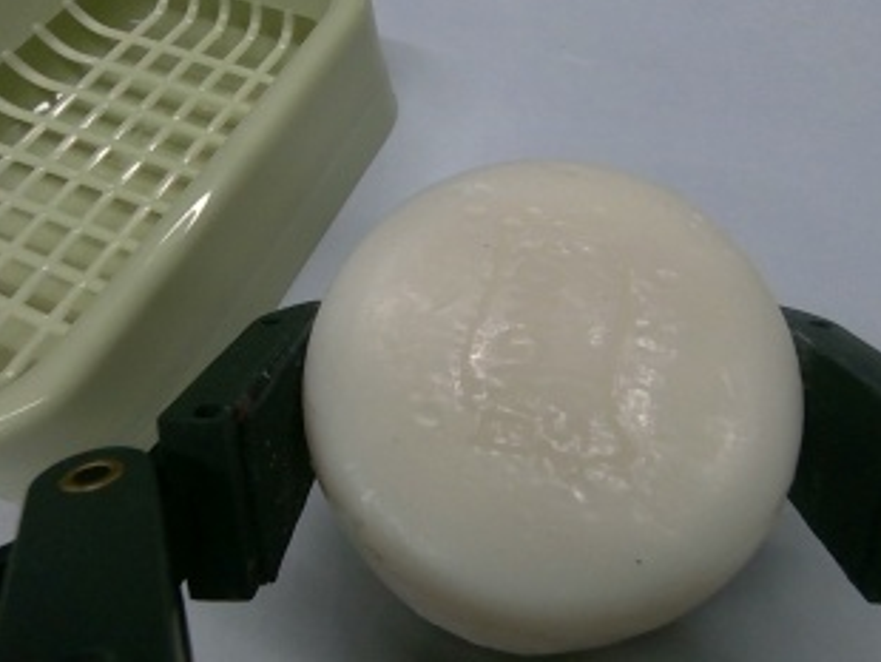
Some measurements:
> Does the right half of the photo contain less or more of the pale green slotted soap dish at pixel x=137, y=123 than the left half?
Less.
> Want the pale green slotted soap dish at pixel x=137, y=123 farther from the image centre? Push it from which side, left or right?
Right.
